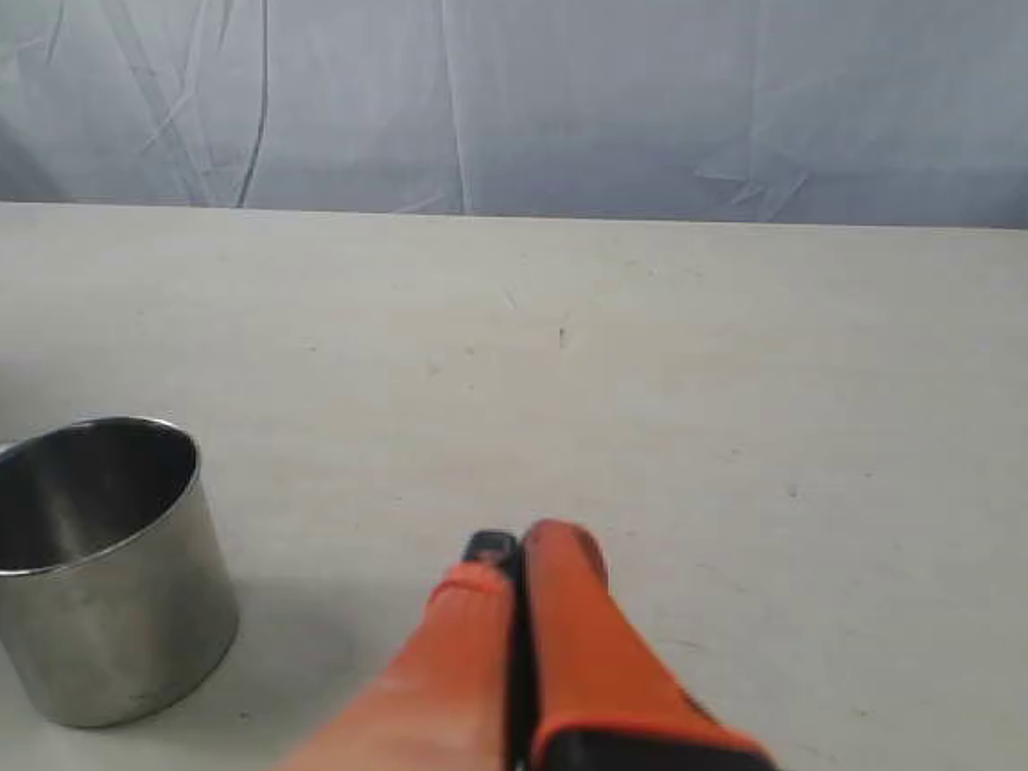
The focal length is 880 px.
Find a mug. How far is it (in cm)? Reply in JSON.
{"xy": [92, 565], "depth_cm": 27.8}
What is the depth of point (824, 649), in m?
0.330
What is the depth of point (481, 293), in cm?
58.8
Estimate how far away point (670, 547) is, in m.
0.379
